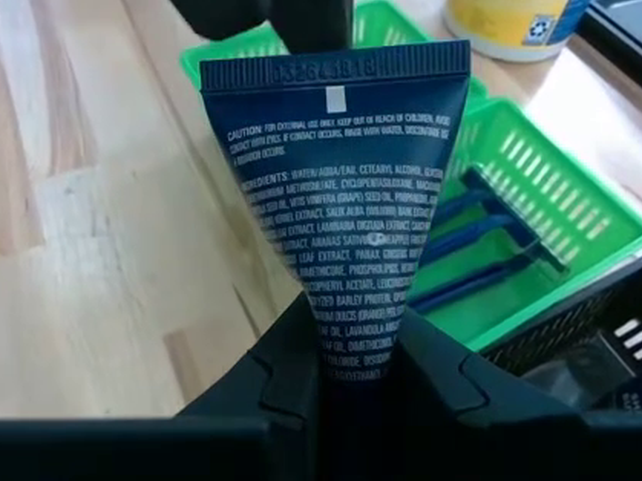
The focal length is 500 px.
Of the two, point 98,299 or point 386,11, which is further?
point 386,11

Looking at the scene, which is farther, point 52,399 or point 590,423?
point 52,399

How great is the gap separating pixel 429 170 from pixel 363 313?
0.082ft

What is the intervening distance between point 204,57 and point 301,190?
24.6 cm

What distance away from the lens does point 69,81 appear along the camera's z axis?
348mm

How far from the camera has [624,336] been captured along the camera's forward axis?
0.266 meters

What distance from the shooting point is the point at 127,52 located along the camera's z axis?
371mm

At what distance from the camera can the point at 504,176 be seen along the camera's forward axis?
1.004 feet

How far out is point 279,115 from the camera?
79 millimetres

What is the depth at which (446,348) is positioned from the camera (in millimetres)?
78

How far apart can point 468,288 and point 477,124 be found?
0.097 m

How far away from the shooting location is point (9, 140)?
314 mm

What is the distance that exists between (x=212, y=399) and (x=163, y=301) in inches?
8.47

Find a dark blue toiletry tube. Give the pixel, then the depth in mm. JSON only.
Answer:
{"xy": [339, 204], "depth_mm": 78}

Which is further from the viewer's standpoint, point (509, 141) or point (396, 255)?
point (509, 141)

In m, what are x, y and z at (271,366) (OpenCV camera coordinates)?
(-0.007, 0.018, 0.070)

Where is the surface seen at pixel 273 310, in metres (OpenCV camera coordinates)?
(-0.026, 0.037, 0.268)

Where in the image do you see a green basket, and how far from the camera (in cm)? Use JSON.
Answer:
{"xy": [567, 190], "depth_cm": 27.4}

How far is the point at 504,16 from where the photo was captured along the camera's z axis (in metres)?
0.372
